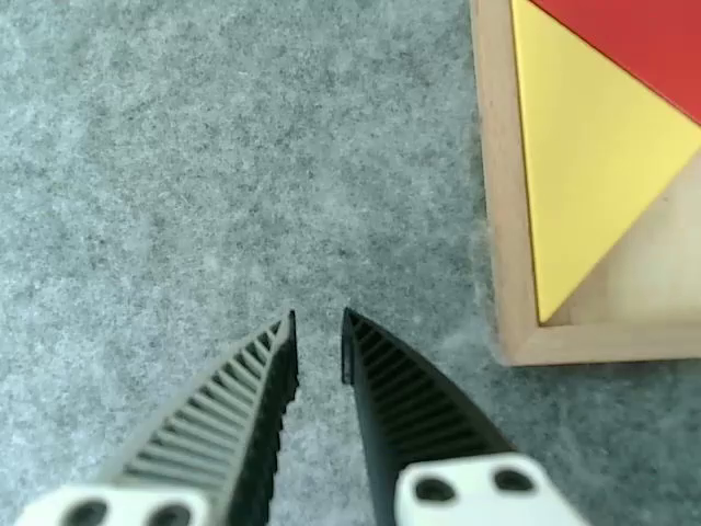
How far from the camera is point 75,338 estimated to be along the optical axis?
170 millimetres

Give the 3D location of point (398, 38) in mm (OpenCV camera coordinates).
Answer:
(16, -72, 159)

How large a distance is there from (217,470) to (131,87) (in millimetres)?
140

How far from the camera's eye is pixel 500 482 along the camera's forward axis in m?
0.077

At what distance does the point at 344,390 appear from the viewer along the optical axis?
0.157 metres

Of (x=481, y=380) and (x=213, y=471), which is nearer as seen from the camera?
(x=213, y=471)

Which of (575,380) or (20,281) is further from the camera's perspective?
(20,281)

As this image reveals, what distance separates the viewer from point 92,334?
0.170 metres

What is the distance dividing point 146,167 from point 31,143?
4.4 centimetres

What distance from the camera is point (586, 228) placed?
0.139 meters

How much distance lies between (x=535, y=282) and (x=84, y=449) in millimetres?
156

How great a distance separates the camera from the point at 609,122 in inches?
5.50

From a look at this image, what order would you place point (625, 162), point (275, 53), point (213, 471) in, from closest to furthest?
point (213, 471), point (625, 162), point (275, 53)

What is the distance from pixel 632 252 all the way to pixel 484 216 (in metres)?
0.043

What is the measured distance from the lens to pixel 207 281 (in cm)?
16.4

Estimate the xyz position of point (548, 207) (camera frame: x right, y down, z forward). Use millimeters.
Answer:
(57, -16, 141)

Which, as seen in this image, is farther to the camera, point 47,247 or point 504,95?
point 47,247

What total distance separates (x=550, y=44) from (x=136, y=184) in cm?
13.7

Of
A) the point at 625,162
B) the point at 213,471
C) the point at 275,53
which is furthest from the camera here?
the point at 275,53

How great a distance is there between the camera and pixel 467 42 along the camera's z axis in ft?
0.515

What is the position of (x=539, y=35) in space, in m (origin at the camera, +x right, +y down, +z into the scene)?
(0.055, -0.066, 0.143)

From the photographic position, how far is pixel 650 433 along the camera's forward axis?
145mm

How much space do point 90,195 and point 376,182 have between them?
9.8 centimetres
